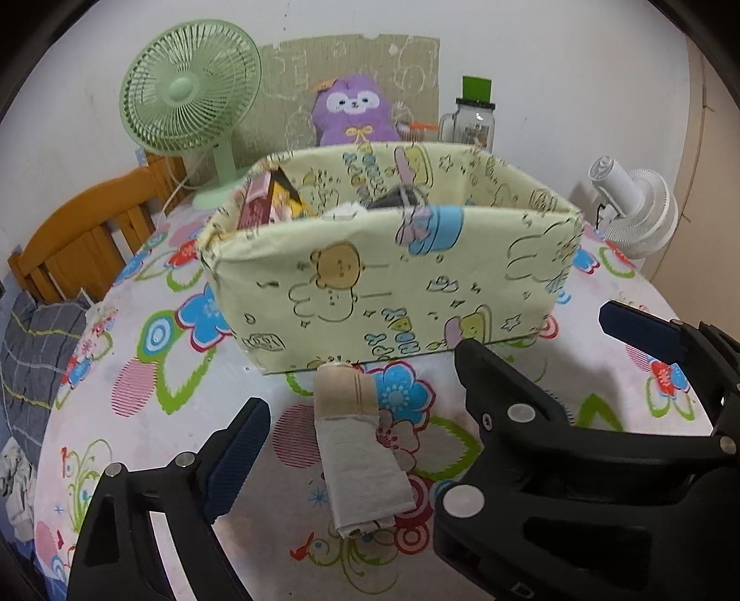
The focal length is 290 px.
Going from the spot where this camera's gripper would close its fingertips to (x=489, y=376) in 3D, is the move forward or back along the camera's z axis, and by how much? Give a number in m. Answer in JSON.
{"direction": "back", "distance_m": 0.049}

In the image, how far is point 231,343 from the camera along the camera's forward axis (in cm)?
19.2

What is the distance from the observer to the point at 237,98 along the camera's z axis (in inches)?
10.26

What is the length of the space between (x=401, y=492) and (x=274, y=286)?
0.345 ft

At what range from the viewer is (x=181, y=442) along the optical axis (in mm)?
138

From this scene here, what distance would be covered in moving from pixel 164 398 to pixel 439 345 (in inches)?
7.57

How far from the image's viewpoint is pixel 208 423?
14.8 centimetres

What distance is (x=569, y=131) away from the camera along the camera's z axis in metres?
0.485

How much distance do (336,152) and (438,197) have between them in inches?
4.00

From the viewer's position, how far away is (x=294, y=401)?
0.524 ft

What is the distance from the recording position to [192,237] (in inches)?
12.63

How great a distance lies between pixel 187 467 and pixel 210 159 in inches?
24.91

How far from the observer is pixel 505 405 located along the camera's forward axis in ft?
0.227

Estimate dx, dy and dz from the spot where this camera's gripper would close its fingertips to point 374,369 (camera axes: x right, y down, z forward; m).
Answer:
(0.001, -0.006, 0.042)

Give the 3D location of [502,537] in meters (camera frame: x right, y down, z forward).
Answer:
(0.022, 0.036, 0.034)

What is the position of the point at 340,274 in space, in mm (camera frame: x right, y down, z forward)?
(-14, -20, 118)

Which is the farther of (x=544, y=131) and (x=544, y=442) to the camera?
(x=544, y=131)

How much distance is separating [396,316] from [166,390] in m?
0.171

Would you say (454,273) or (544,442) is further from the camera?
(454,273)

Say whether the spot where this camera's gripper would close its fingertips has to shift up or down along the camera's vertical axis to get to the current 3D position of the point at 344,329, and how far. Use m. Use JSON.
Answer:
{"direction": "up", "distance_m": 0.031}

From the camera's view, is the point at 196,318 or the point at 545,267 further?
the point at 196,318

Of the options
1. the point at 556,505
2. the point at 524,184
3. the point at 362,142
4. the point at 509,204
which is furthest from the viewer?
the point at 362,142

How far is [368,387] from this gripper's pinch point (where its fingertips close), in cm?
2.1

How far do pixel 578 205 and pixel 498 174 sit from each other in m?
0.756

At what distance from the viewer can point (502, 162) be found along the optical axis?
178 millimetres

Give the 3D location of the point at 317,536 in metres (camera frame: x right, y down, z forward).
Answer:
(-0.027, 0.103, 0.107)

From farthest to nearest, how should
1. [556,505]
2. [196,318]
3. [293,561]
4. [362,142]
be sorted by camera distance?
[362,142], [196,318], [293,561], [556,505]
